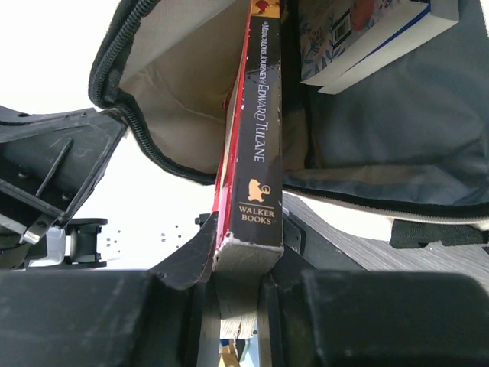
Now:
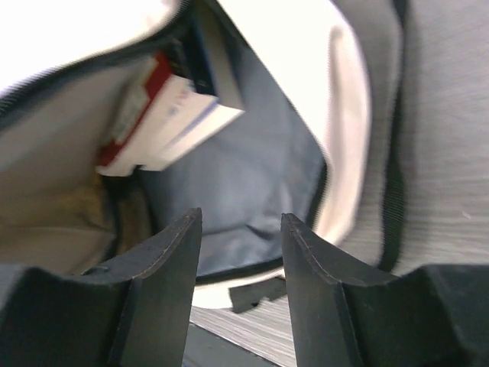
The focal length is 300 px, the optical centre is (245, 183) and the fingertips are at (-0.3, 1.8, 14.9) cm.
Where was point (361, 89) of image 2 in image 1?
out of view
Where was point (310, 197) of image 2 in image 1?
out of view
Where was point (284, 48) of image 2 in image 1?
out of view
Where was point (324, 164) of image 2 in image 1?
out of view
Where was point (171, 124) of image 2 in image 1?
[362, 39]
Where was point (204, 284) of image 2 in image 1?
[368, 207]
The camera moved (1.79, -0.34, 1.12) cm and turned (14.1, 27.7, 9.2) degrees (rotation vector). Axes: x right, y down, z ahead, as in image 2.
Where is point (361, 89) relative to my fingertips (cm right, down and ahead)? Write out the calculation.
Match in image 1: out of view, so can't triangulate
Depth by eye ≈ 15.0 cm
Right of the camera = (x - centre x) * depth / focal length = (361 - 245) * 15.0 / 300 = 5.8 cm
Down from the camera = (y - centre y) * depth / focal length = (89 - 183) * 15.0 / 300 = -4.7 cm
From the fingertips = (right, down, depth) - fingertips = (5.8, -4.7, 15.0) - (-0.3, 1.8, 14.9) = (6.1, -6.5, 0.1) cm
Between the fingers? no
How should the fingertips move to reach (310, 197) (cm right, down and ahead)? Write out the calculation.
Match in image 1: out of view, so can't triangulate
Depth by eye ≈ 17.6 cm
Right of the camera = (x - centre x) * depth / focal length = (310 - 245) * 17.6 / 300 = 3.8 cm
Down from the camera = (y - centre y) * depth / focal length = (197 - 183) * 17.6 / 300 = 0.8 cm
From the fingertips = (right, down, depth) - fingertips = (3.8, 0.8, 17.6) - (-0.3, 1.8, 14.9) = (4.1, -1.0, 2.7) cm
Between the fingers? no
